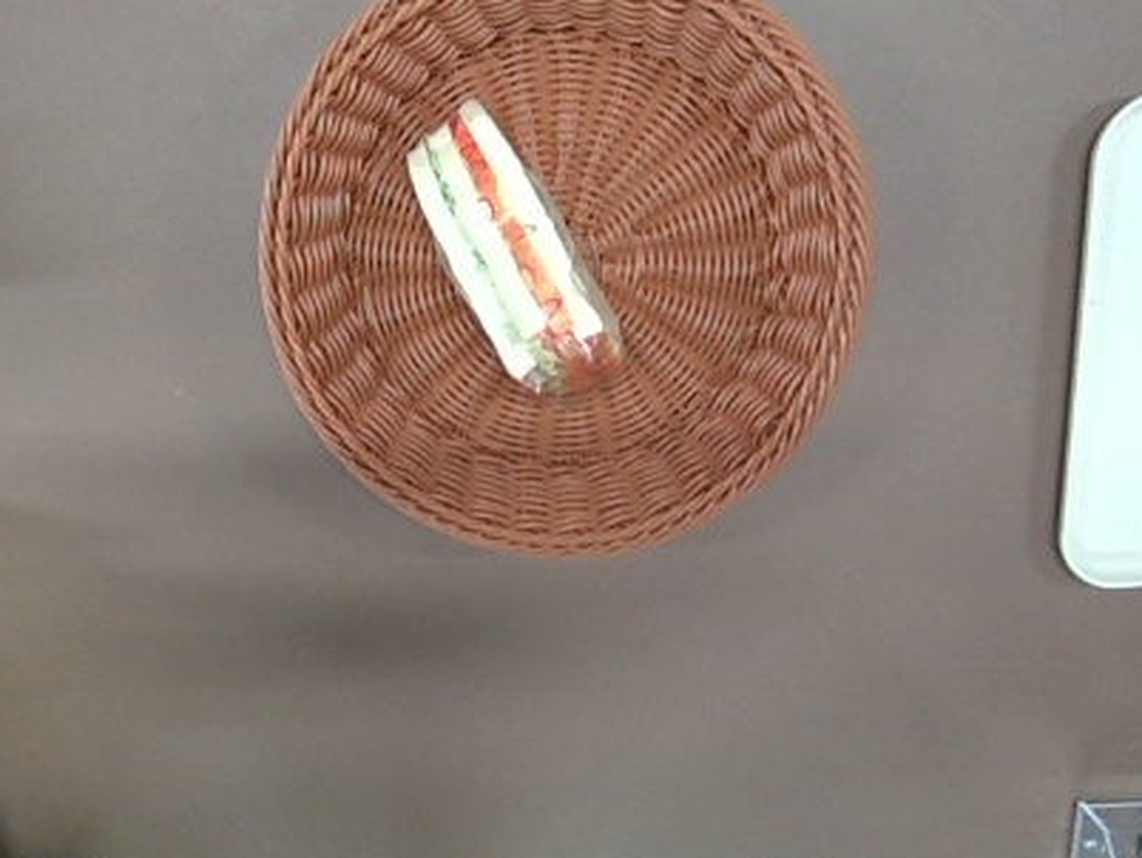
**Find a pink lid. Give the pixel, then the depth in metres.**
not in the image

